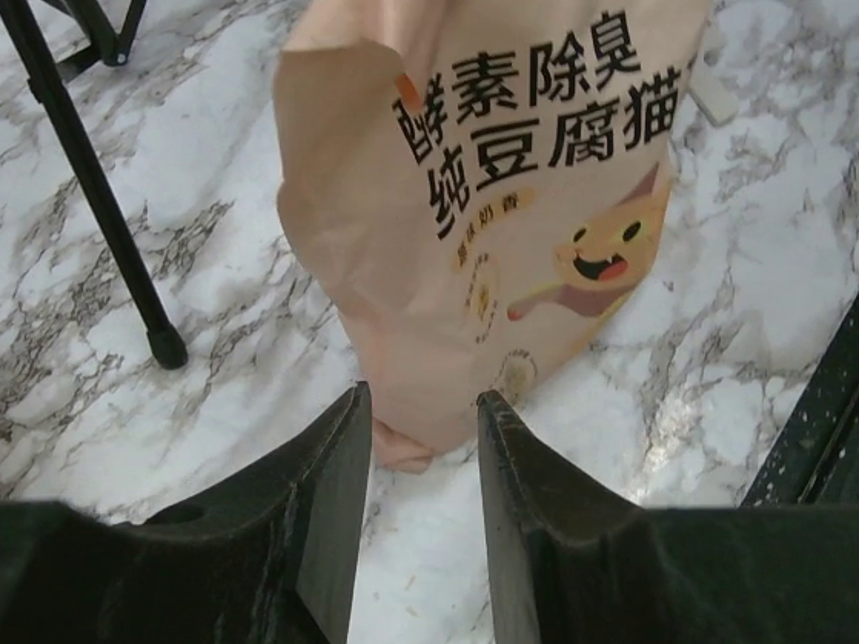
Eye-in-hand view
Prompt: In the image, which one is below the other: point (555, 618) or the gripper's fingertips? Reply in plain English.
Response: Point (555, 618) appears below the gripper's fingertips in the image.

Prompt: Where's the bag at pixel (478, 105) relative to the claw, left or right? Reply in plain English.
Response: Right, judging by the image.

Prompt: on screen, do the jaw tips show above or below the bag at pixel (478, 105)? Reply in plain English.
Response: In the image, the jaw tips are below the bag at pixel (478, 105).

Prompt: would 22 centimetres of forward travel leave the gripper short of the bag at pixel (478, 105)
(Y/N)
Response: N

